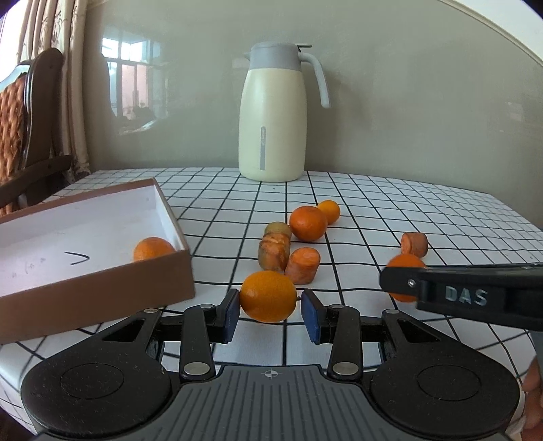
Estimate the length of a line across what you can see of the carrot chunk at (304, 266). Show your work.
Physical span ~ 2.6 cm
Edges: (288, 261), (317, 270)
Span in pixels = sqrt((317 - 288)**2 + (270 - 261)**2) = 30 px
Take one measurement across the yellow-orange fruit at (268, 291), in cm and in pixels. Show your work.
Physical span ~ 3.1 cm
Edges: (268, 270), (268, 323)
Span in pixels = 323 - 270 = 53 px
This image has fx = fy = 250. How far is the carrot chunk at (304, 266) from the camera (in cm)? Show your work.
Depth = focal length * physical span / span in pixels = 250 * 2.6 / 30 = 21.7 cm
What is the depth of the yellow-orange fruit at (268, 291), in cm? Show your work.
Depth = focal length * physical span / span in pixels = 250 * 3.1 / 53 = 14.6 cm
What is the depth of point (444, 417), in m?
0.035
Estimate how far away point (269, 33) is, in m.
0.445
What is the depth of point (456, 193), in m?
0.496
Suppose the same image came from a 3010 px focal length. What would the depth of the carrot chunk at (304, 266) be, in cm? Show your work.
Depth = focal length * physical span / span in pixels = 3010 * 2.6 / 30 = 260.9 cm
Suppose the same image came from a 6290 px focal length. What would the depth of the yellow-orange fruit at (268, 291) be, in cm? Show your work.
Depth = focal length * physical span / span in pixels = 6290 * 3.1 / 53 = 367.9 cm
